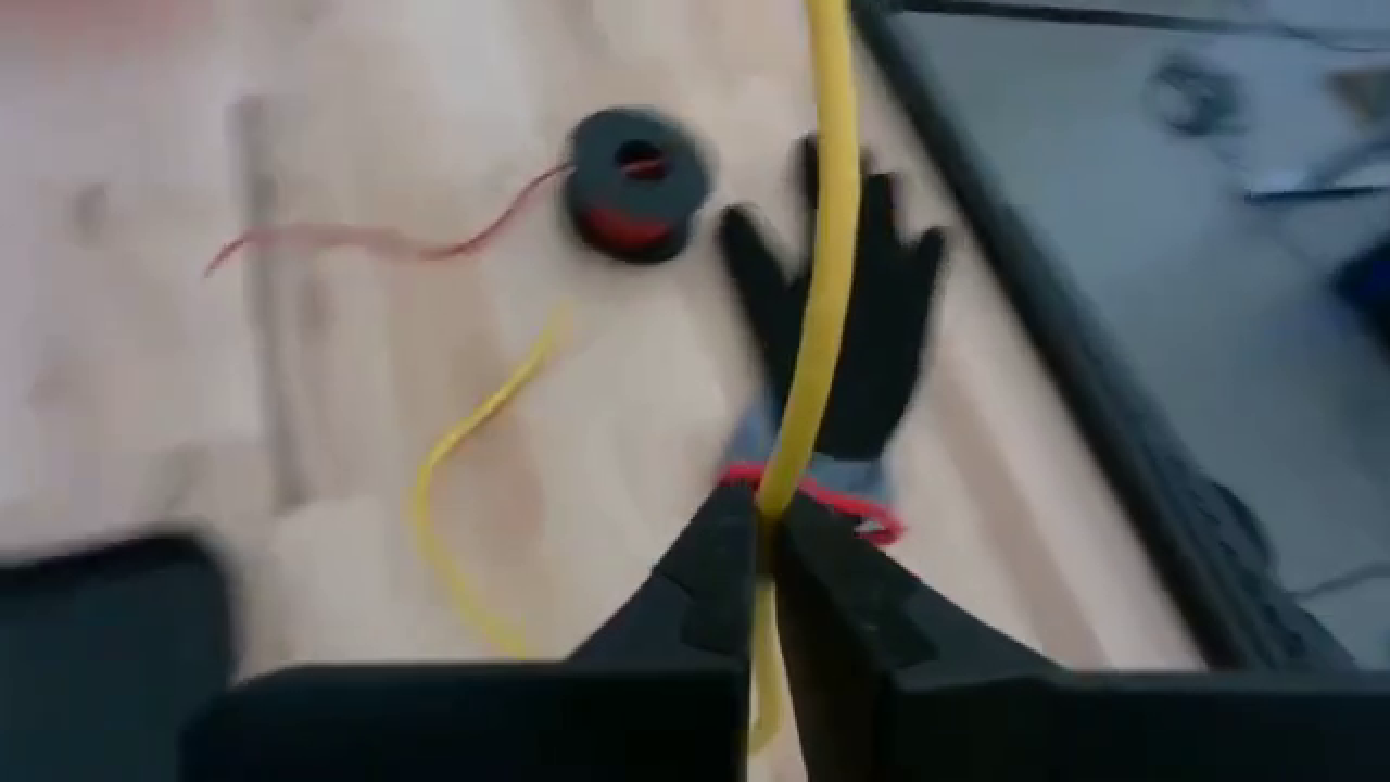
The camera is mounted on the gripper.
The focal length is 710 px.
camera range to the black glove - 354 millimeters
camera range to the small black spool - 318 millimeters
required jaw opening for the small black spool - 61 millimeters
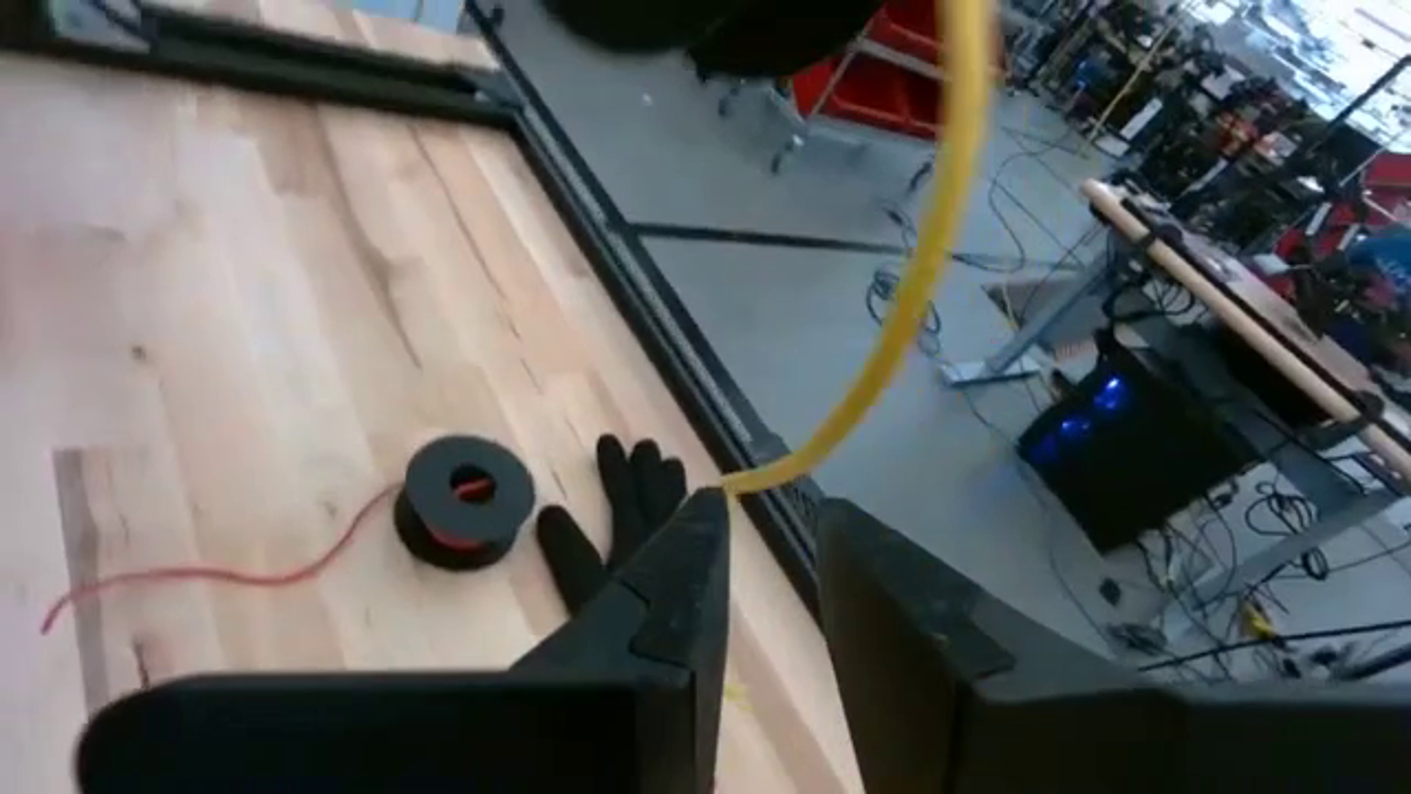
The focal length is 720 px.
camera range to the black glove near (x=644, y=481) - 459 millimeters
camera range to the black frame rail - 517 millimeters
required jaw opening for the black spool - 62 millimeters
